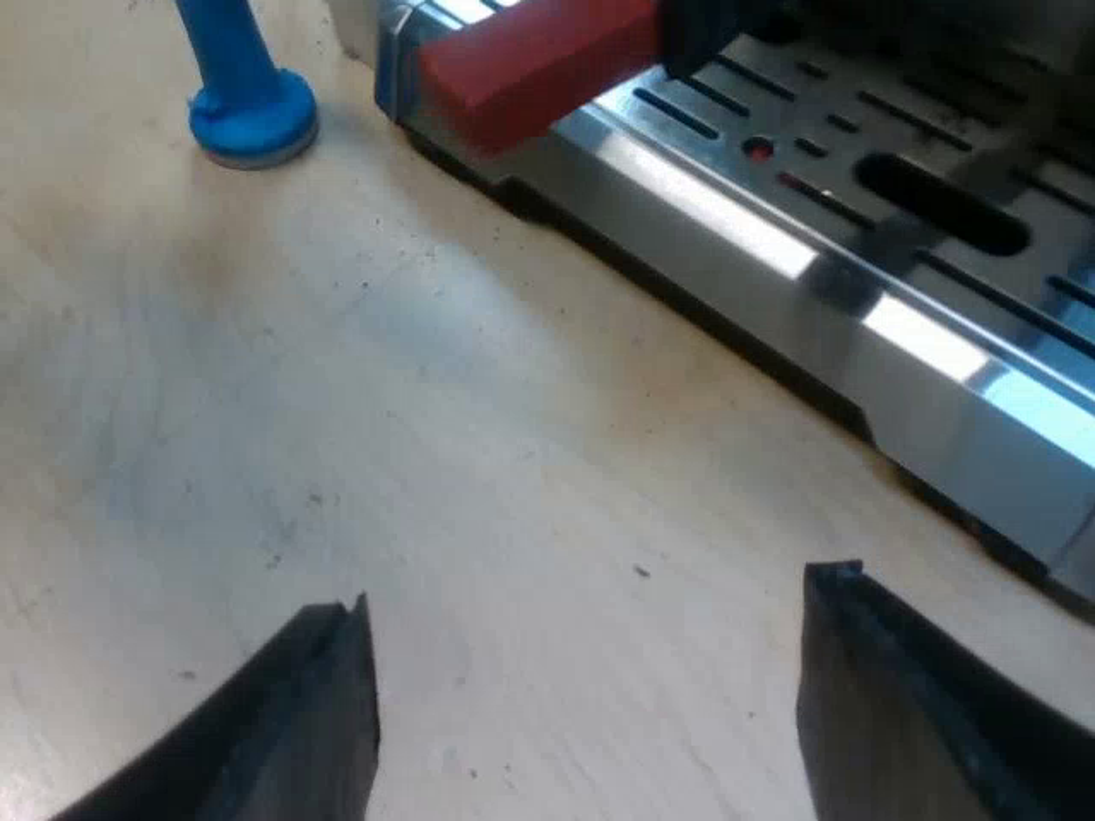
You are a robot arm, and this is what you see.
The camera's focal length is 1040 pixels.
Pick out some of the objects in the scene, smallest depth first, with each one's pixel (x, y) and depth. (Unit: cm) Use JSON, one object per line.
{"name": "red block", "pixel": [500, 81], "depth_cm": 20.0}
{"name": "silver metal drip tray", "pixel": [905, 223], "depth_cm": 30.3}
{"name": "blue coffee tamper", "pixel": [248, 112], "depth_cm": 41.0}

